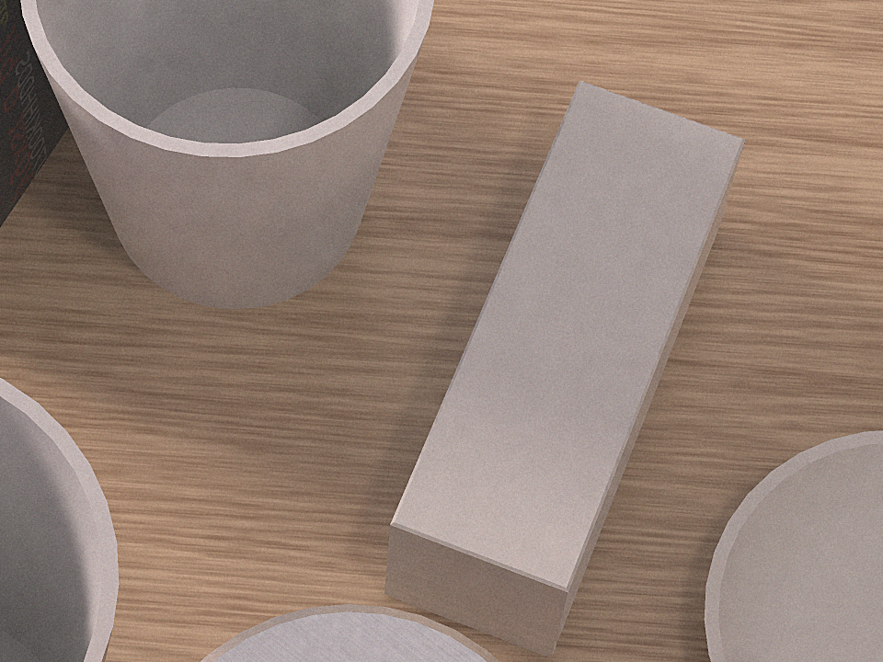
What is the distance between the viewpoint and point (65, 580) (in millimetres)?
545

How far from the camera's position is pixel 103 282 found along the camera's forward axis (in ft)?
2.089

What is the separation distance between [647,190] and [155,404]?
0.390 ft

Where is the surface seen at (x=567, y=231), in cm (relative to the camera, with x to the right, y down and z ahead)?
(2.7, -2.1, 60.0)

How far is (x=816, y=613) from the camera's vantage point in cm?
60.7

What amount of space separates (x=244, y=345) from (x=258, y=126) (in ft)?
0.177

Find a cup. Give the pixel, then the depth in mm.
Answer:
(231, 92), 654 mm

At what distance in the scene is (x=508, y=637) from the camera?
0.602 m

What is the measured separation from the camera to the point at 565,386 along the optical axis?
58.4 centimetres

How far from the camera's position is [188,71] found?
64.6 centimetres

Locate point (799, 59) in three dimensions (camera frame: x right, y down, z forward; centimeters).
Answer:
(8.5, -6.5, 67.0)

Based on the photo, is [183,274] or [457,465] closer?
[457,465]

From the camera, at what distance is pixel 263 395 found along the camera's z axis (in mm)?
627

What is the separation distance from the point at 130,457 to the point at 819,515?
0.151 m

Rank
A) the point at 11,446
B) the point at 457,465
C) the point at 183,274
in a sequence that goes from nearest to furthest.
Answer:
the point at 11,446 < the point at 457,465 < the point at 183,274

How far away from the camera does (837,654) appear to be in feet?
1.978

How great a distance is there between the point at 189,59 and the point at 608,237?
4.36 inches

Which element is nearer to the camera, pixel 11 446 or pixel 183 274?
pixel 11 446
